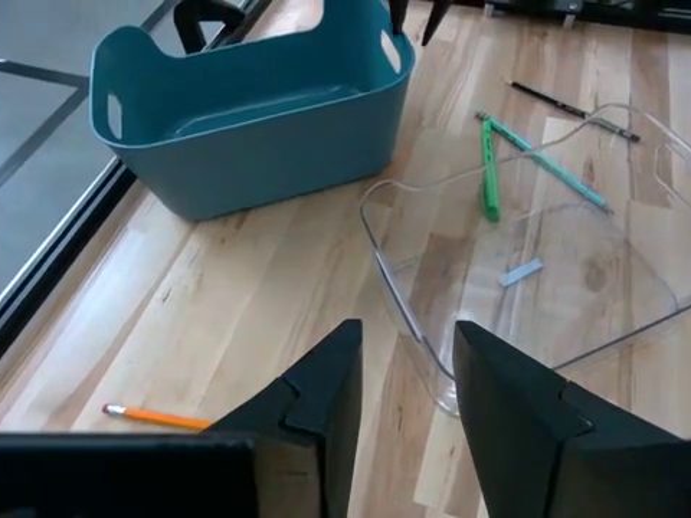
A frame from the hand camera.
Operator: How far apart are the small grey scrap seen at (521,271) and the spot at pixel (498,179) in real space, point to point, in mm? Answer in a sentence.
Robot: Going straight from the small grey scrap seen at (521,271) to the spot at pixel (498,179) covers 111 millimetres.
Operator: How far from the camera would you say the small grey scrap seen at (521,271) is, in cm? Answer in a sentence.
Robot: Relative to the camera, the small grey scrap seen at (521,271) sits at a depth of 41.1 centimetres.
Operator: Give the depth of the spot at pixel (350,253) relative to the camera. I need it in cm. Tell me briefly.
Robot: The spot at pixel (350,253) sits 43.9 centimetres from the camera.
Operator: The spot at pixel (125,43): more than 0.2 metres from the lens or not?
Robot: yes
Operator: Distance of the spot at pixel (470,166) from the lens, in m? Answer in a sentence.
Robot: The camera sees the spot at pixel (470,166) at a depth of 0.485 metres.
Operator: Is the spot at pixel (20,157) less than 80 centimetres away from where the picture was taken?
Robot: no
